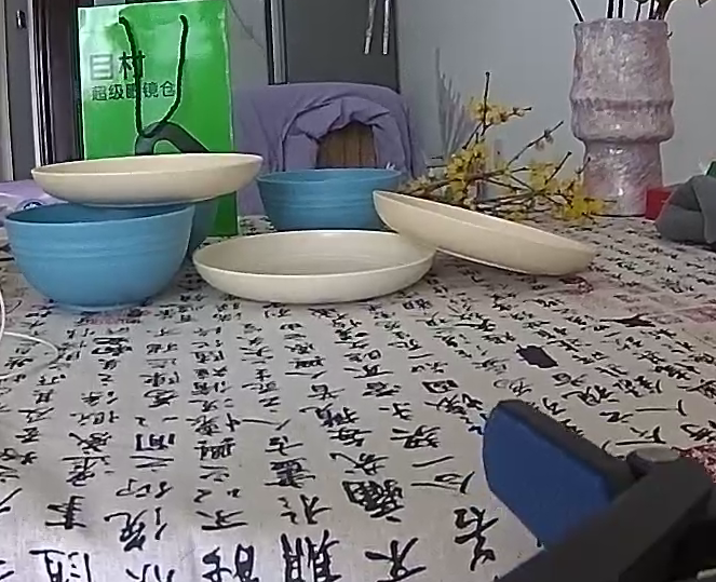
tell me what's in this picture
some bowls and plates sit on a covered table, with a green bag, yellow flowers and a vase behind them and part of a gripper in the lower right corner.
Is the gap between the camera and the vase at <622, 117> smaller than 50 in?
Yes.
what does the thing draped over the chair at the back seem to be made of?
it looks like soft fabric.
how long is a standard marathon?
about 42.2 km
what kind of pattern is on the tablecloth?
it's covered in black chinese-style calligraphy characters on a pale background.
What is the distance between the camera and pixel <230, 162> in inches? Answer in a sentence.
That's 25 in.
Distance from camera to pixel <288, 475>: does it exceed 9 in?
Yes.
